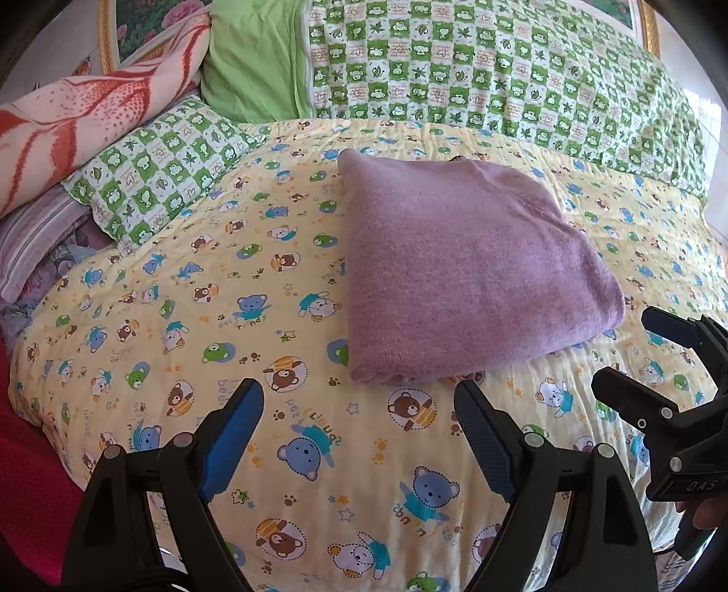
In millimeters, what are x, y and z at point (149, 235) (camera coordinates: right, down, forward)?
(-325, -102, 334)

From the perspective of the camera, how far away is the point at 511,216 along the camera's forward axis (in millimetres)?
213

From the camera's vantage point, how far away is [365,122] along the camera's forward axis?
0.490 m

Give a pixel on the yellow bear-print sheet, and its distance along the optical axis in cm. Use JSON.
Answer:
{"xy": [191, 318], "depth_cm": 23.0}

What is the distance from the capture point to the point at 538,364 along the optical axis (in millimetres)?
182

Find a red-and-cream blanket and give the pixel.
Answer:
(82,114)

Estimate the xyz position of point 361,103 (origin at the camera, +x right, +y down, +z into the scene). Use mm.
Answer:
(4, -415, 480)

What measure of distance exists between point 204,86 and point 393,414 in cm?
76.6

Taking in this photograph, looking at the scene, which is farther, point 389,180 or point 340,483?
point 389,180

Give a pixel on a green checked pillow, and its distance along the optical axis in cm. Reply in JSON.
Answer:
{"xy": [154, 178], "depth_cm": 33.0}

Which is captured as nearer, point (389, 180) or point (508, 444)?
point (508, 444)

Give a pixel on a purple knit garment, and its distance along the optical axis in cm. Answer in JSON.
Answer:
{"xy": [468, 269], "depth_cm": 18.3}

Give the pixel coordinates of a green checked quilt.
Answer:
[500,77]

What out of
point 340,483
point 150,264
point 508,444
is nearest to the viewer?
point 508,444

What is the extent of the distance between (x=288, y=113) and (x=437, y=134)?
328 mm

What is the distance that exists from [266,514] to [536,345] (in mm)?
208

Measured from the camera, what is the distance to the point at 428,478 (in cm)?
13.9

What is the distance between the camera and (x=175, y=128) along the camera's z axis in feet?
1.158

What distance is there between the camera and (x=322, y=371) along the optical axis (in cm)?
19.3

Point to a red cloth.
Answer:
[27,477]

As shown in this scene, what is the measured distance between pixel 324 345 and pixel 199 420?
0.112 metres

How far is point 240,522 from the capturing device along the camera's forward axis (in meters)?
0.120

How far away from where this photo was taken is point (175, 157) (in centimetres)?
35.5
